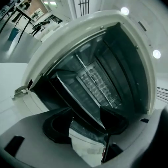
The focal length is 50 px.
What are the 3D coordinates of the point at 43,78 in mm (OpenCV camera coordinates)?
(-75, -10, 77)

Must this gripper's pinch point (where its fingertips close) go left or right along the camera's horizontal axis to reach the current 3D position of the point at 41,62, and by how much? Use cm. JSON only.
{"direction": "left", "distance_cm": 6.8}

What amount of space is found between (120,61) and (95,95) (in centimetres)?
24.6

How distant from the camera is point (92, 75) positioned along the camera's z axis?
0.937 feet

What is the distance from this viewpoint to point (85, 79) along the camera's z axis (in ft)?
0.971

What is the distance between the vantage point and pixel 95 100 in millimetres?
316

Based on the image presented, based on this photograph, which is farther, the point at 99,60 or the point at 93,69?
the point at 93,69

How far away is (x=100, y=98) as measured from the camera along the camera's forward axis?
31.2 cm

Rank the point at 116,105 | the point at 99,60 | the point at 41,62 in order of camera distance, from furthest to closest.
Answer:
the point at 116,105 > the point at 99,60 > the point at 41,62

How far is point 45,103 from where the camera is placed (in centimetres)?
8.6

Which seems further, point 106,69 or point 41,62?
point 106,69

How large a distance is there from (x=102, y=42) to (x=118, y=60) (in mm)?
63

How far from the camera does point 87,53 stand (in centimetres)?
11.8

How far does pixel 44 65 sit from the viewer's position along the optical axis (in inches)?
2.16

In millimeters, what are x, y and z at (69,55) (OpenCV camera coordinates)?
(-23, -48, 74)

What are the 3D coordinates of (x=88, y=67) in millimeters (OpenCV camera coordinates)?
(23, -96, 278)

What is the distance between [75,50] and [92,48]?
0.186ft

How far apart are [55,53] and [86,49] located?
0.221ft

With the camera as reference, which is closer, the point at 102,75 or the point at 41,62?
the point at 41,62

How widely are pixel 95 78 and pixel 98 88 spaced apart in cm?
6.7

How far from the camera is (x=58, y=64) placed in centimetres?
7.5

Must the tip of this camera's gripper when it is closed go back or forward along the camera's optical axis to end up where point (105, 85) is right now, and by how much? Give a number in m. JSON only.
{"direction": "forward", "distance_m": 0.184}

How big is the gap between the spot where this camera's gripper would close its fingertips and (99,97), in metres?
0.221

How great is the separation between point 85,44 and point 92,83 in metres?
0.239

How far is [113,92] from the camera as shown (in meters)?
0.291

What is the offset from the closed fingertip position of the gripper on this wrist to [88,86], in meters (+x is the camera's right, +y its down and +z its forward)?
(0.013, -0.039, 0.192)

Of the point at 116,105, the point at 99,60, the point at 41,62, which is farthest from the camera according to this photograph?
the point at 116,105
